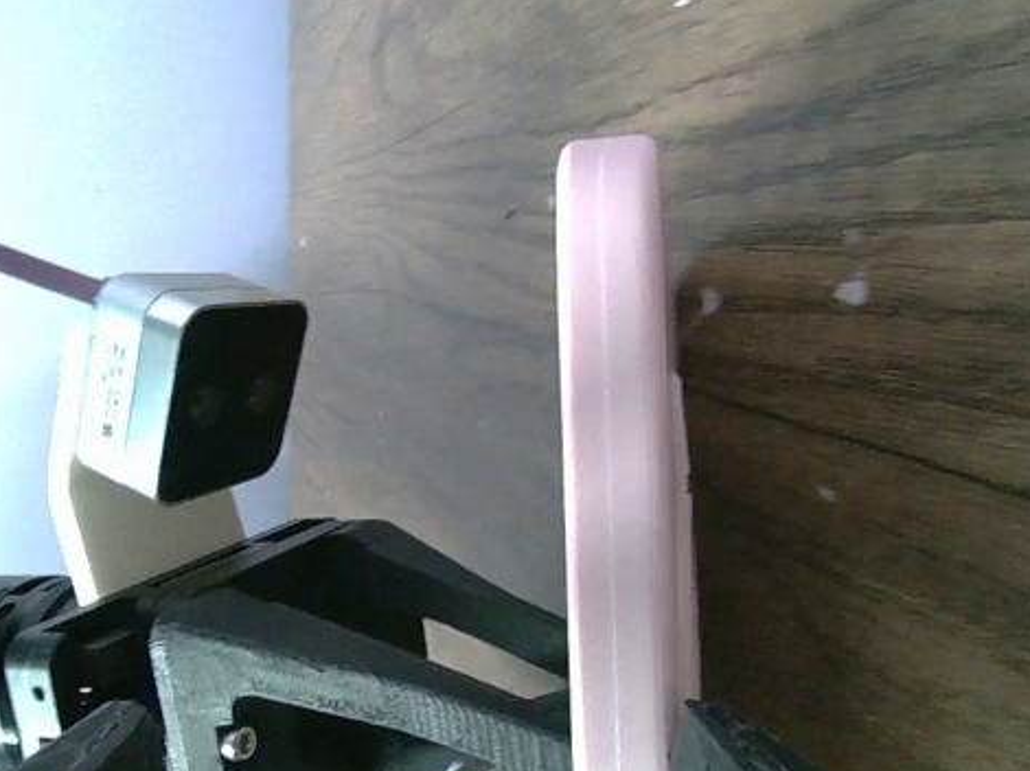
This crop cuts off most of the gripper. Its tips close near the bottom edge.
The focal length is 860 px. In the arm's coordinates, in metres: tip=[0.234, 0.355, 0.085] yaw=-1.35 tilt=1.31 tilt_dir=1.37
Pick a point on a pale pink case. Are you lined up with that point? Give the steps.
Pale pink case: at (634, 645)
Where the gripper would land, going straight down: (587, 737)
Error right in the image: about 0.007 m
Error up in the image: about 0.012 m
Image right, in the arm's axes = (cos(yaw), sin(yaw)) = (cos(-1.35), sin(-1.35)) = (0.219, -0.976)
Image up, in the arm's axes = (-sin(yaw), cos(yaw)) = (0.976, 0.219)
Move = error right * image right + error up * image up = 0.007 * (0.219, -0.976) + 0.012 * (0.976, 0.219) = (0.013, -0.004) m
New position = tip + move = (0.234, 0.355) + (0.013, -0.004) = (0.247, 0.351) m
Length of the move = sqrt(0.013^2 + (-0.004)^2) = 0.014 m
Lined up (within 0.02 m)? 0.014 < 0.02, so yes
